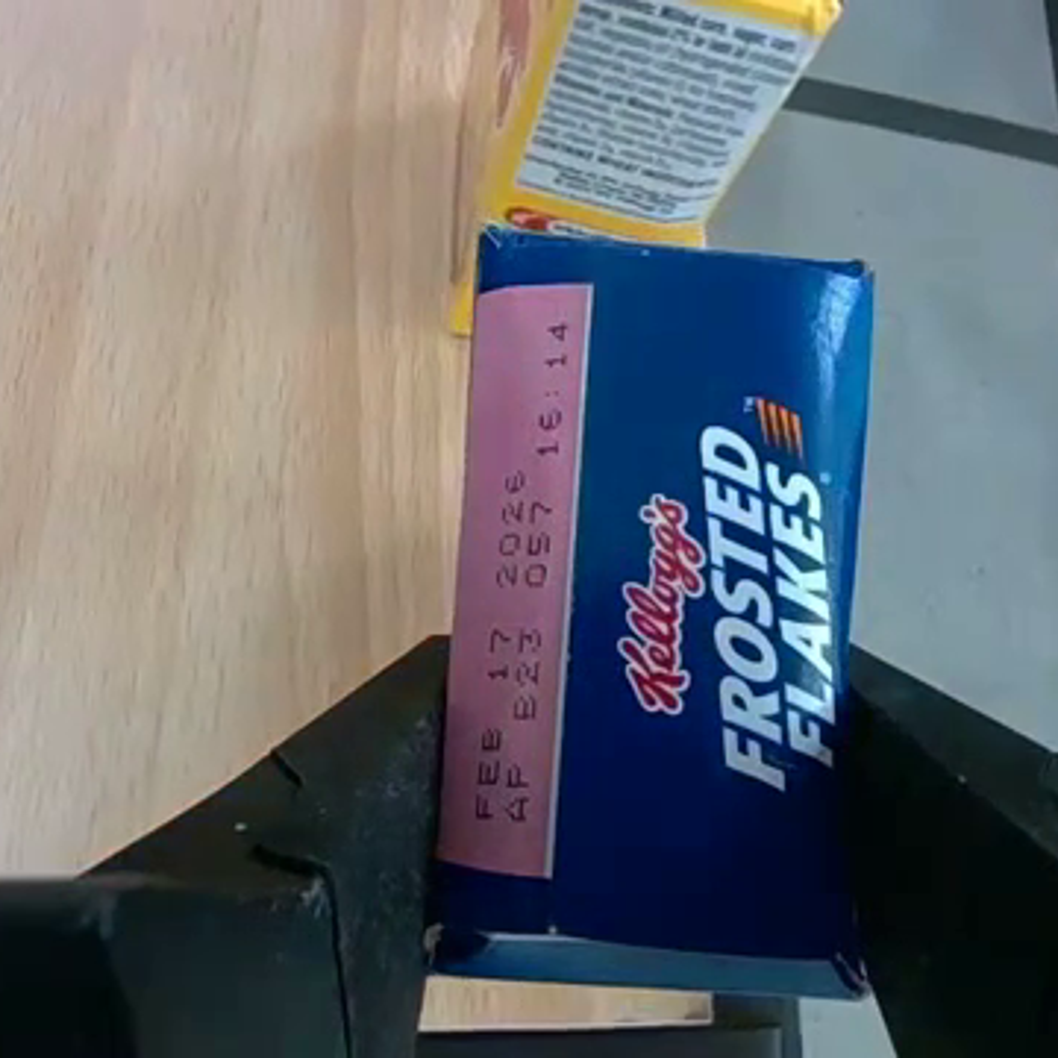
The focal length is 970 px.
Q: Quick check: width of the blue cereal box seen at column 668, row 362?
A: 4 cm
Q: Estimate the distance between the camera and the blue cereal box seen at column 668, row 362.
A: 9 cm
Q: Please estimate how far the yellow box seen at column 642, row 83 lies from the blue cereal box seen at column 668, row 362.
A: 7 cm
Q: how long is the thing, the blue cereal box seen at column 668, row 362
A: 7 cm
